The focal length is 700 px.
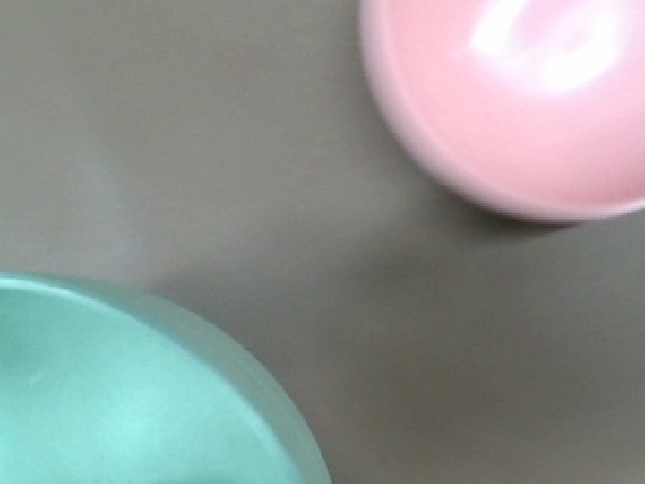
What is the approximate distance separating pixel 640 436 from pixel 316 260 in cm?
15.5

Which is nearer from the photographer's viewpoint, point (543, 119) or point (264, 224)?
point (543, 119)

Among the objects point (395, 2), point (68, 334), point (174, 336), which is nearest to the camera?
point (174, 336)

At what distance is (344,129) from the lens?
0.959ft

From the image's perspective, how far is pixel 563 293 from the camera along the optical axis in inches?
10.86

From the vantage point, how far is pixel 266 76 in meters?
0.299

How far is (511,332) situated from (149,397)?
15.5 cm

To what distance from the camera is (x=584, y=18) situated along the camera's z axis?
0.263m

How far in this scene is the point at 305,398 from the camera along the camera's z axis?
1.011 feet

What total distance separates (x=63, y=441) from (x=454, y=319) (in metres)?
0.158

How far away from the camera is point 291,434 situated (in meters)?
0.149

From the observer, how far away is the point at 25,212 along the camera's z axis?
1.094ft

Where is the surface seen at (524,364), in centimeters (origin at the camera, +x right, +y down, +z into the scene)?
(8.5, 5.1, 28.2)

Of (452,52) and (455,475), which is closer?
(452,52)

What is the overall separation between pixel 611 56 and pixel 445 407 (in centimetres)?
15.7

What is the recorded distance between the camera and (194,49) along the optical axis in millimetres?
306

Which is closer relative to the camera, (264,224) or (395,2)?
(395,2)

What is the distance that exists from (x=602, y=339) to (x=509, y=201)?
79 mm

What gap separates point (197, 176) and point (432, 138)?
4.38 inches

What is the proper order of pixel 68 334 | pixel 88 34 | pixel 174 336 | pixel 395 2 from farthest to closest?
pixel 88 34, pixel 395 2, pixel 68 334, pixel 174 336

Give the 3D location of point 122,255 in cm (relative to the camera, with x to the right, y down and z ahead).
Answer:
(-9.0, 0.7, 32.3)

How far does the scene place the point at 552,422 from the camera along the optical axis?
11.07 inches

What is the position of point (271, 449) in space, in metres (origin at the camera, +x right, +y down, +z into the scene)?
(-0.010, 0.041, 0.136)
